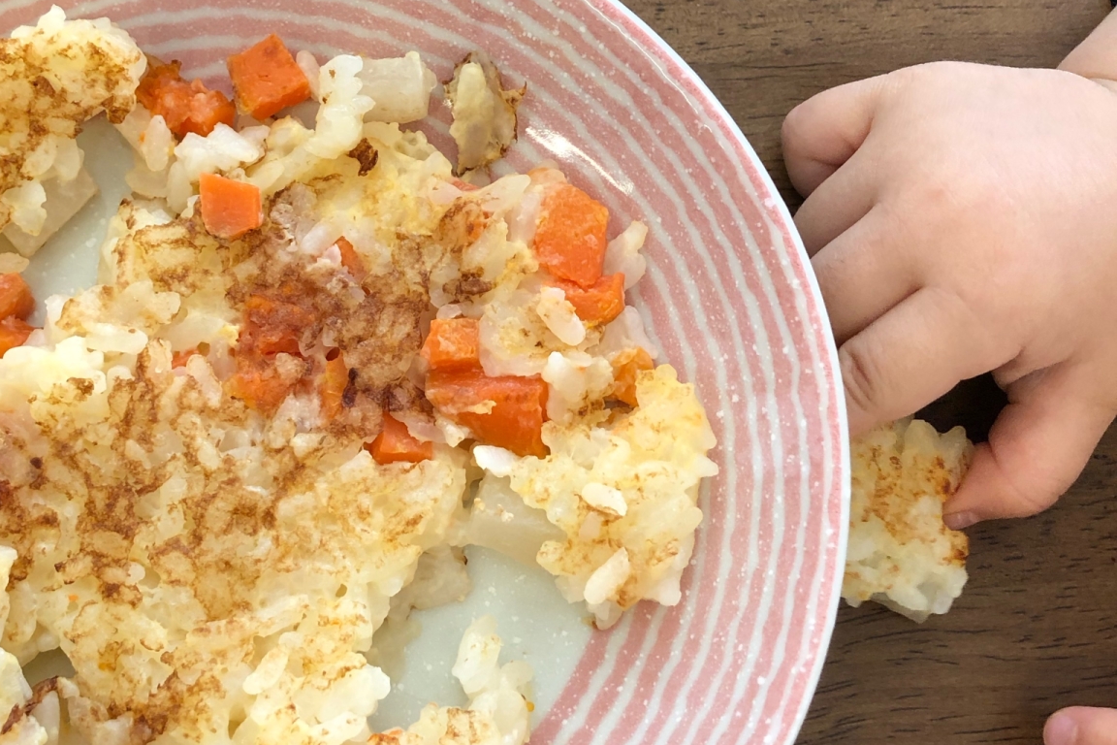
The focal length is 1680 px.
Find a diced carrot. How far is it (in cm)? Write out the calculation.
Location: (493, 405)
Endpoints: (425, 382), (543, 423)
Span in the image = √((543 - 425)² + (423 - 382)²) = 125 px
Physical span ≈ 1.8 cm
Distance = focal length · physical span / span in the image = 1680 · 1.8 / 125 = 24.2 cm
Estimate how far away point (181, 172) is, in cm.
25.0
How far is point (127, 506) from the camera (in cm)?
24.4
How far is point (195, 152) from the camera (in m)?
0.248
